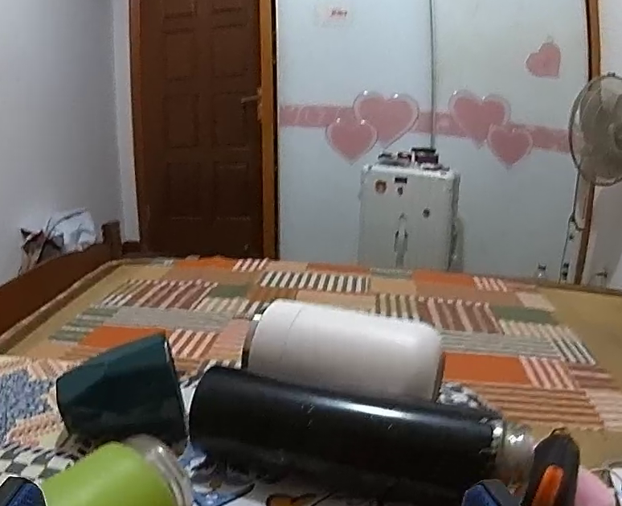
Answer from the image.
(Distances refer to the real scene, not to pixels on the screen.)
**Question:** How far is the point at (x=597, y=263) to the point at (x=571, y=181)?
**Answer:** approx 0.39 m

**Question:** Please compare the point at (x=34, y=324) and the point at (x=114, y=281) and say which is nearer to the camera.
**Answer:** That's the point at (x=34, y=324).

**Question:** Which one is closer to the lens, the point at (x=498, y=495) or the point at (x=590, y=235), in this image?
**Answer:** Going with the point at (x=498, y=495).

